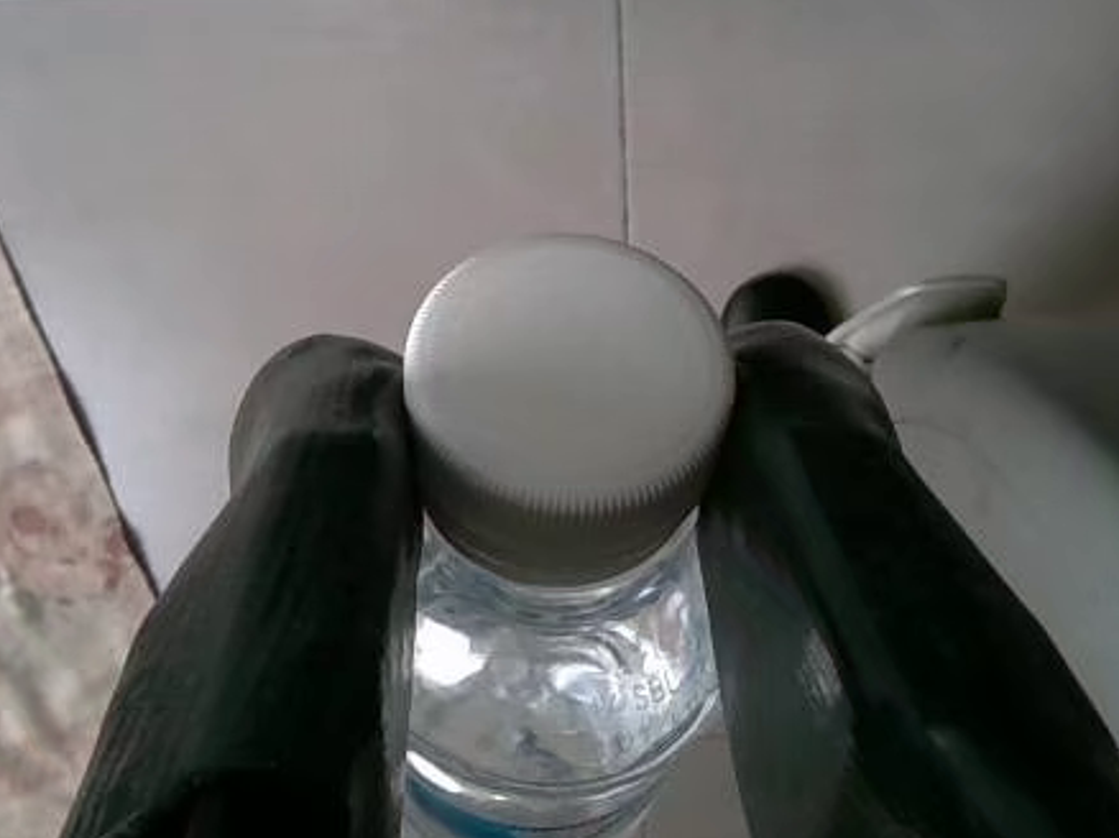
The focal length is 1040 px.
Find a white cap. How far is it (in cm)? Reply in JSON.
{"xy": [568, 366], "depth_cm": 8.3}
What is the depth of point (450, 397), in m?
0.083
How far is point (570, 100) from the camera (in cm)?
62.3
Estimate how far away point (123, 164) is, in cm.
65.4
